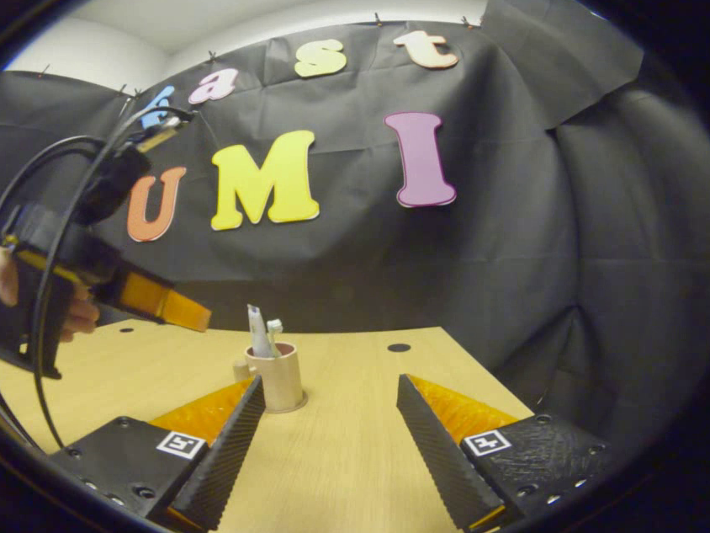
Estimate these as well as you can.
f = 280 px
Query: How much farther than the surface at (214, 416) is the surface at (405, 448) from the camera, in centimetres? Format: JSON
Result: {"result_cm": 15.6}
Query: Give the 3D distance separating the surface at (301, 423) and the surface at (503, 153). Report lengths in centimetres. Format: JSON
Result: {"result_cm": 83.2}
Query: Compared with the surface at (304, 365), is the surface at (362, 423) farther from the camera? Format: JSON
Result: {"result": false}
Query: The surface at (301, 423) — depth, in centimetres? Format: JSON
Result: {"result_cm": 31.1}
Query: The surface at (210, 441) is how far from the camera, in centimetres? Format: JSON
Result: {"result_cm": 7.2}
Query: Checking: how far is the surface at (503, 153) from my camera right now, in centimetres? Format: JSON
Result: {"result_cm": 60.7}
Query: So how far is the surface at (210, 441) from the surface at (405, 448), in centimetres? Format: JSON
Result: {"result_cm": 27.2}
